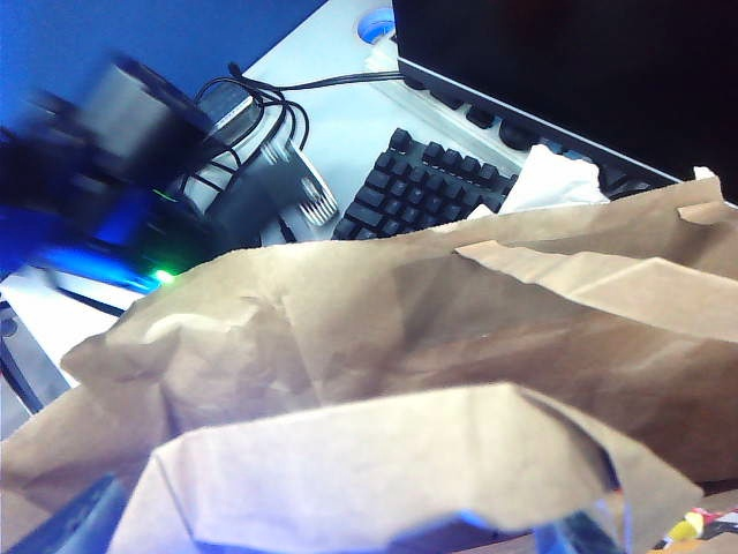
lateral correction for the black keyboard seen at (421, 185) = right
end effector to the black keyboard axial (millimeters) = 417
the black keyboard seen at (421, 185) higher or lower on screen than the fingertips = higher
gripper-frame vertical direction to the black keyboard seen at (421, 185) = down
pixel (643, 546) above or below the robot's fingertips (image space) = below
